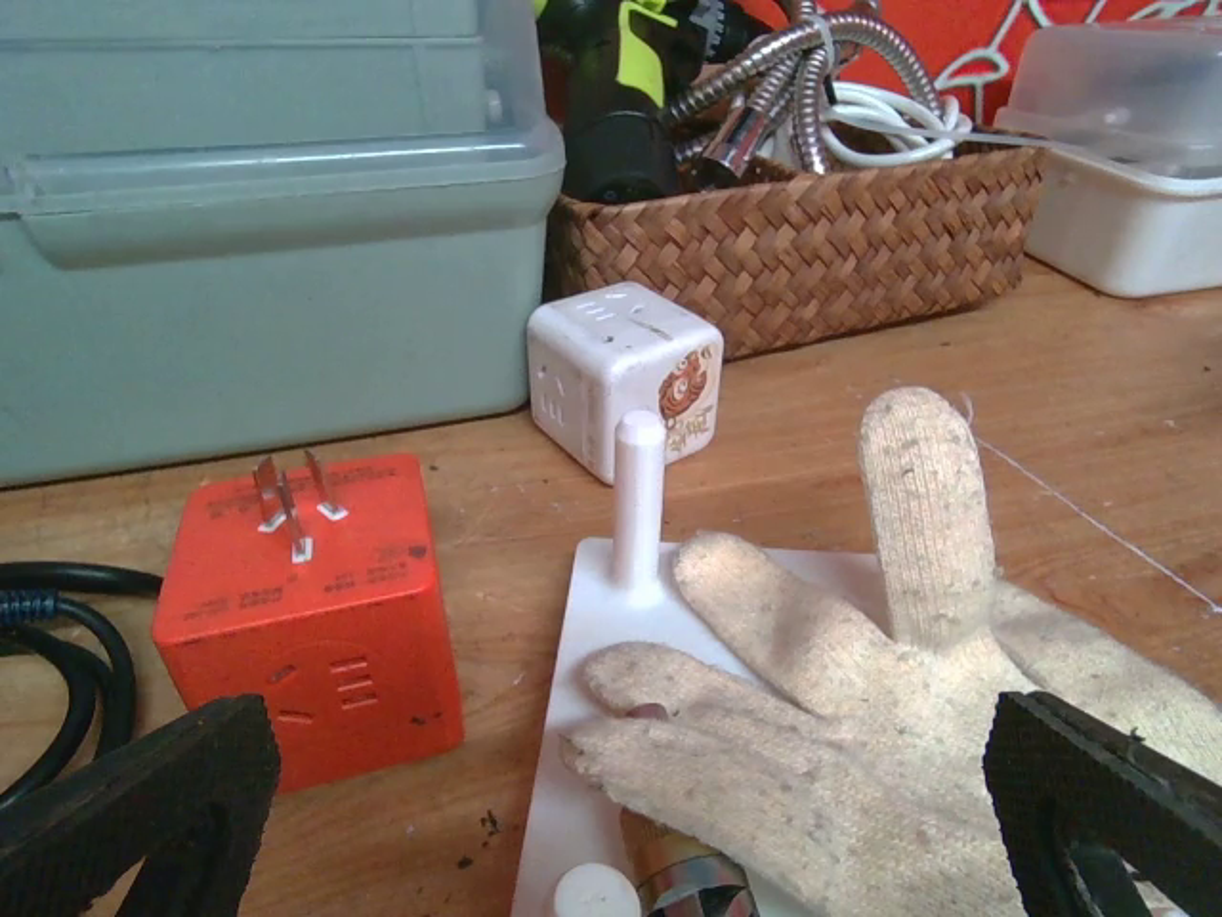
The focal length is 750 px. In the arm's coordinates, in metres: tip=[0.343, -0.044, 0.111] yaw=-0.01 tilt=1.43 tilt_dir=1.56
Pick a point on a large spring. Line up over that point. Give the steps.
Large spring: pixel (678, 889)
Spot straight below the gripper: below the picture
Error right in the picture ≈ 0.009 m
Error up in the picture ≈ 0.008 m
Picture right, in the arm's axes = (cos(yaw), sin(yaw)) = (cos(-0.01), sin(-0.01)) = (1.000, -0.010)
Picture up, in the arm's axes = (-sin(yaw), cos(yaw)) = (0.010, 1.000)
Move = error right · picture right + error up · picture up = 0.009 · (1.000, -0.010) + 0.008 · (0.010, 1.000) = (0.009, 0.008) m
New position = tip + move = (0.343, -0.044) + (0.009, 0.008) = (0.352, -0.036) m
Length of the move = √(0.009² + 0.008²) = 0.012 m
Lined up to begin with (within 0.02 m)? 0.012 < 0.02, so yes
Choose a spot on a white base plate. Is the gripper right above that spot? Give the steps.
White base plate: pixel (550, 826)
Spot straight below the gripper: below the picture
Error right in the picture ≈ -0.018 m
Error up in the picture ≈ 0.034 m
Picture right, in the arm's axes = (cos(yaw), sin(yaw)) = (cos(-0.01), sin(-0.01)) = (1.000, -0.010)
Picture up, in the arm's axes = (-sin(yaw), cos(yaw)) = (0.010, 1.000)
Move = error right · picture right + error up · picture up = -0.018 · (1.000, -0.010) + 0.034 · (0.010, 1.000) = (-0.018, 0.034) m
New position = tip + move = (0.343, -0.044) + (-0.018, 0.034) = (0.325, -0.010) m
Length of the move = √((-0.018)² + 0.034²) = 0.038 m
Lined up (within 0.02 m)? 0.038 ≥ 0.02, so no
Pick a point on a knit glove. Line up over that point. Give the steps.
Knit glove: pixel (860, 726)
Spot straight below the gripper: below the picture
Error right in the picture ≈ 0.057 m
Error up in the picture ≈ 0.060 m
Picture right, in the arm's axes = (cos(yaw), sin(yaw)) = (cos(-0.01), sin(-0.01)) = (1.000, -0.010)
Picture up, in the arm's axes = (-sin(yaw), cos(yaw)) = (0.010, 1.000)
Move = error right · picture right + error up · picture up = 0.057 · (1.000, -0.010) + 0.060 · (0.010, 1.000) = (0.058, 0.059) m
New position = tip + move = (0.343, -0.044) + (0.058, 0.059) = (0.401, 0.015) m
Length of the move = √(0.058² + 0.059²) = 0.083 m
Lined up to begin with (within 0.02 m)? 0.083 ≥ 0.02, so no
